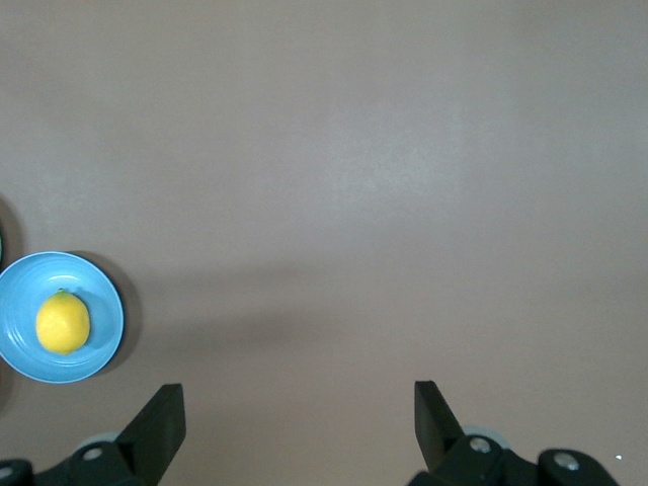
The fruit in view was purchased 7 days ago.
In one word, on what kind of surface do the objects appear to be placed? Tabletop
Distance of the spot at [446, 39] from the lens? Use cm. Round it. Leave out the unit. 57
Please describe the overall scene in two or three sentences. A yellow lemon rests on a round blue dish at the left side of a plain, greyish-beige surface. Two black gripper fingers extend into view from the bottom edge. The remainder of the surface is largely empty, with soft shadows and a faint reflection of light.
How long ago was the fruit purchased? 7 days ago
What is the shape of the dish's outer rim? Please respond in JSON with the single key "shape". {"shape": "round"}
